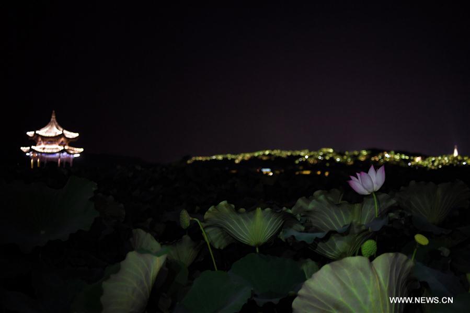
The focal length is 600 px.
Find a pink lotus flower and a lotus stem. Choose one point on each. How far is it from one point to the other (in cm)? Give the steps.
Pink lotus flower: at (368, 181), depth ≈ 289.0 cm
Lotus stem: at (206, 241), depth ≈ 285.8 cm
Offset across the image ≈ 83.4 cm
Depth offset = 289.0 - 285.8 = 3.2 cm
Distance = √(offset across the image² + depth offset²) = √(83.4² + 3.2²) = 83.5 cm
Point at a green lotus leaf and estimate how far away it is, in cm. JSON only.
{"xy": [340, 212], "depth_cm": 288.5}
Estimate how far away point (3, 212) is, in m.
2.84
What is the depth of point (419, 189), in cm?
294.1
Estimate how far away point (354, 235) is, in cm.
281.4
